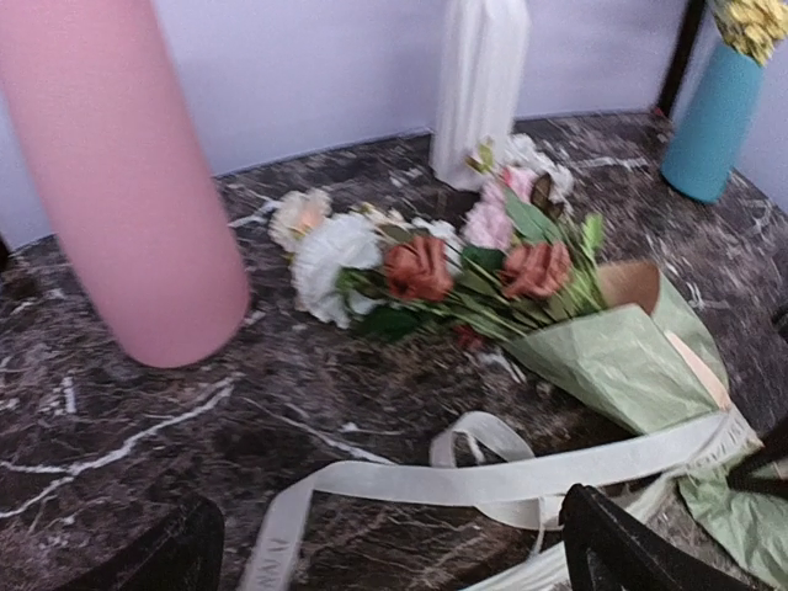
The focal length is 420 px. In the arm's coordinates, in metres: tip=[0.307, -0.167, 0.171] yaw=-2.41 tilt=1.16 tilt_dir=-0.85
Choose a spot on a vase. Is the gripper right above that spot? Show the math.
Vase: at (96, 105)
Going straight down, the gripper lands at: (385, 574)
Error right in the image ~ -0.136 m
Error up in the image ~ 0.148 m
Image right, in the arm's axes = (cos(yaw), sin(yaw)) = (cos(-2.41), sin(-2.41)) = (-0.744, -0.668)
Image up, in the arm's axes = (-sin(yaw), cos(yaw)) = (0.668, -0.744)
Move = error right * image right + error up * image up = -0.136 * (-0.744, -0.668) + 0.148 * (0.668, -0.744) = (0.200, -0.019) m
Goal = tip + move = (0.307, -0.167) + (0.200, -0.019) = (0.507, -0.186) m
Distance to move = sqrt(0.200**2 + (-0.019)**2) = 0.201 m
Lined up (within 0.02 m)? 0.201 >= 0.02, so no
